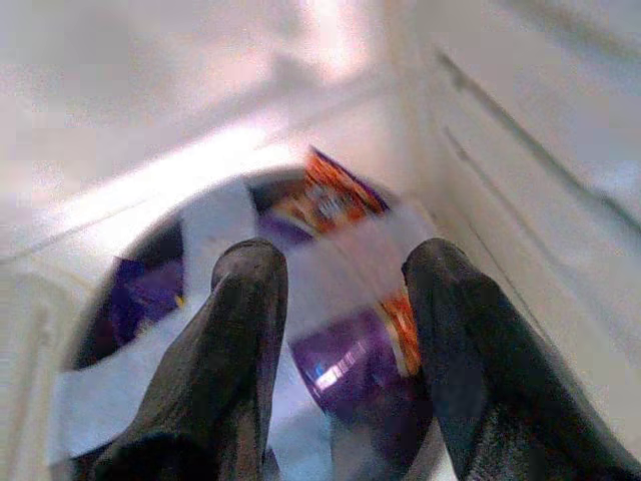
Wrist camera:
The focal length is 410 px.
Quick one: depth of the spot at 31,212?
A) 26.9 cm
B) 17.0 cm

A

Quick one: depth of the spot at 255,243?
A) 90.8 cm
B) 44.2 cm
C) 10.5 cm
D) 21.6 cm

C

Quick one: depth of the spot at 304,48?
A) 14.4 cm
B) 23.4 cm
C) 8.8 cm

B

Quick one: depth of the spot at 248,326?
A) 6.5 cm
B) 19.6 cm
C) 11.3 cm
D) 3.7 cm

A

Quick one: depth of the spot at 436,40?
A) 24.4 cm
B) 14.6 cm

A

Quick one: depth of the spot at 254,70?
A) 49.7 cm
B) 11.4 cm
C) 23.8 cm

C

